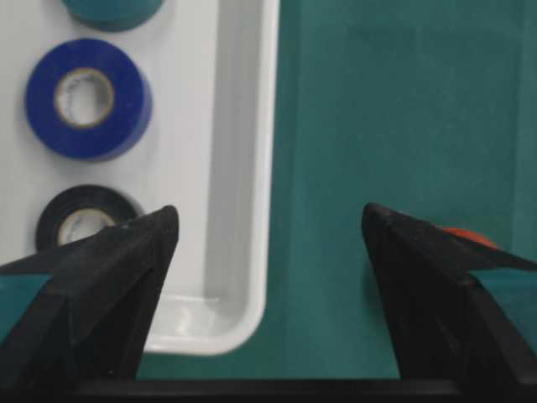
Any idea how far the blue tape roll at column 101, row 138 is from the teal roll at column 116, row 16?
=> Looks like 0.076 m.
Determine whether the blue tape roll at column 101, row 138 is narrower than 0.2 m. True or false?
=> True
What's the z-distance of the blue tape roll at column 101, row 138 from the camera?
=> Roughly 0.326 m.
